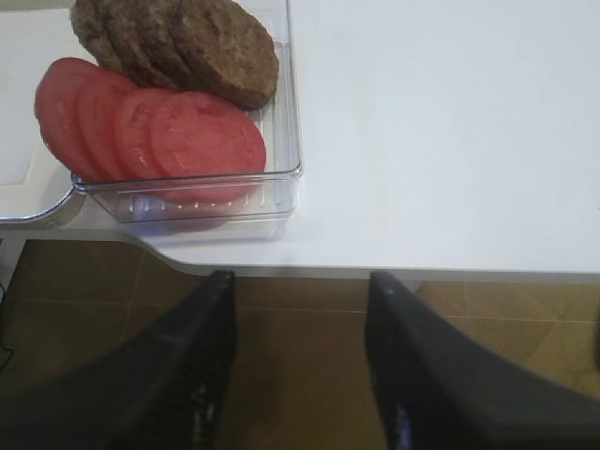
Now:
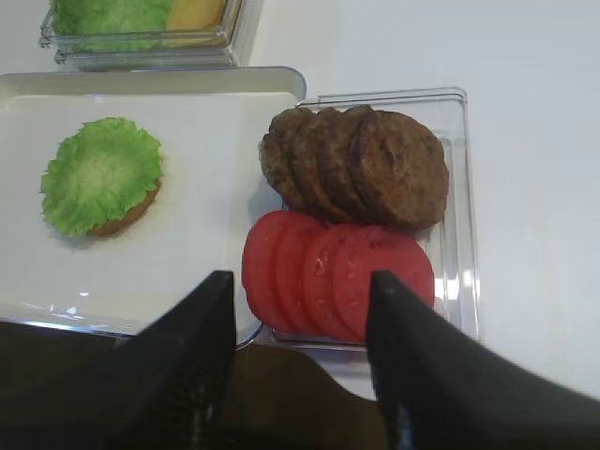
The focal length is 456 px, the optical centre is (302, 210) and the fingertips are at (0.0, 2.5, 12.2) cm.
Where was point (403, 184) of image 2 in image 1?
[230, 54]
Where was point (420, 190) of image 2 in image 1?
[248, 66]
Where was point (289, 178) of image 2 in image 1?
[103, 38]
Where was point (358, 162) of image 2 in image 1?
[179, 22]
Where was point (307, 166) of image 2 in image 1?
[123, 23]
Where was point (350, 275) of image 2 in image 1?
[171, 129]
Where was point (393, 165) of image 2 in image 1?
[219, 36]
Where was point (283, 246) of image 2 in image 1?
[90, 90]
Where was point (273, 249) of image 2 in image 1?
[77, 90]
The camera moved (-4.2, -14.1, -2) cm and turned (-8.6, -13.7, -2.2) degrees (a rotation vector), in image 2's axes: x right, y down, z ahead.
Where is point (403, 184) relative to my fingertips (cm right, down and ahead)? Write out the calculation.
In image 1: (230, 54)
Lens distortion: small
Corrected for the turn = (230, 54) rotated by (8.6, 13.7, 2.2) degrees = (347, -27)
Shift in y = -27 - 184 = -211 px
Pixels from centre = -27 - 210 = -237 px
Depth = (focal length * move down - pixels from centre * move ahead) / shift = (456 * (-14.1) - (-237) * (-2)) / (-211) = (-6429.6 - 474) / (-211) = -6903.6 / (-211) = 32.7 cm
Right of the camera = (x - centre x) * depth / focal length = (403 - 302) * 32.7 / 456 = 7.2 cm
Down from the camera = (y - centre y) * depth / focal length = (184 - 210) * 32.7 / 456 = -1.9 cm
Offset = (right, down, depth) - fingertips = (7.2, -1.9, 32.7) - (0.0, 2.5, 12.2) = (7.2, -4.4, 20.5) cm
Would closing now pinch that exact spot? no
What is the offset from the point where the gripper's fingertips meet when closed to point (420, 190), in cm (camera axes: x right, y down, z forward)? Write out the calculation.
In image 1: (248, 66)
Lens distortion: small
Corrected for the turn = (248, 66) rotated by (8.6, 13.7, 2.2) degrees = (365, -14)
Shift in y = -14 - 190 = -204 px
Pixels from centre = -14 - 210 = -224 px
Depth = (focal length * move down - pixels from centre * move ahead) / shift = (456 * (-14.1) - (-224) * (-2)) / (-204) = (-6429.6 - 448) / (-204) = -6877.6 / (-204) = 33.7 cm
Right of the camera = (x - centre x) * depth / focal length = (420 - 302) * 33.7 / 456 = 8.7 cm
Down from the camera = (y - centre y) * depth / focal length = (190 - 210) * 33.7 / 456 = -1.5 cm
Offset = (right, down, depth) - fingertips = (8.7, -1.5, 33.7) - (0.0, 2.5, 12.2) = (8.7, -4.0, 21.5) cm
Would closing now pinch that exact spot? no
